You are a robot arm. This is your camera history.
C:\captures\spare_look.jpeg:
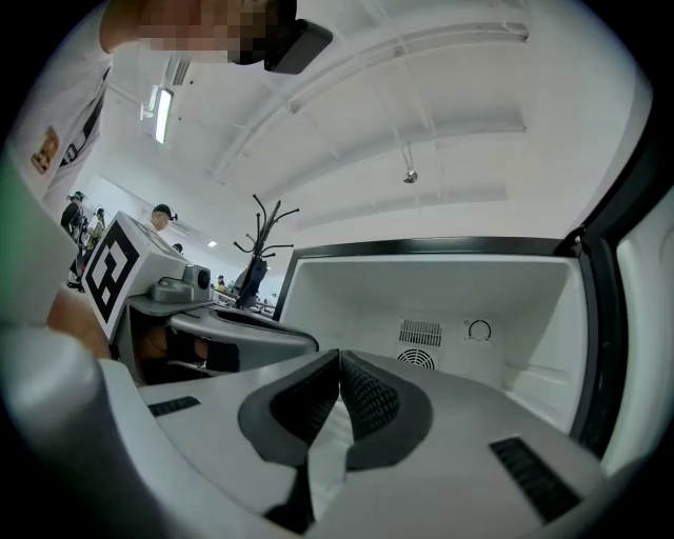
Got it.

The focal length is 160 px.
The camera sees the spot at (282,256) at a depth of 17 ft.
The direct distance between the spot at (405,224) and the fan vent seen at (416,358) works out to 13 ft.
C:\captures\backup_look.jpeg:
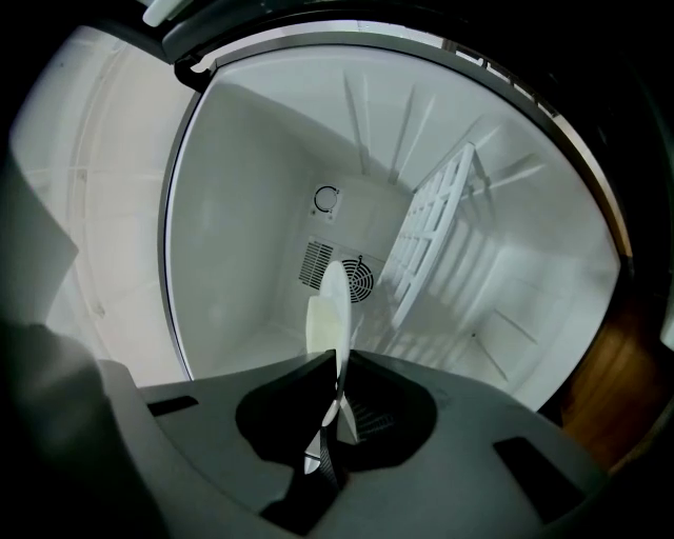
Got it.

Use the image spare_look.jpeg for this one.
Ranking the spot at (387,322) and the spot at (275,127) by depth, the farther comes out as the spot at (275,127).
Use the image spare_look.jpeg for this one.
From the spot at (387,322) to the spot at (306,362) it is 1 ft.
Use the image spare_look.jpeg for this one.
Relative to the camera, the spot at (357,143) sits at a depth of 8 ft.
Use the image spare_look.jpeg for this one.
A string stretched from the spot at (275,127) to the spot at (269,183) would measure 5 ft.
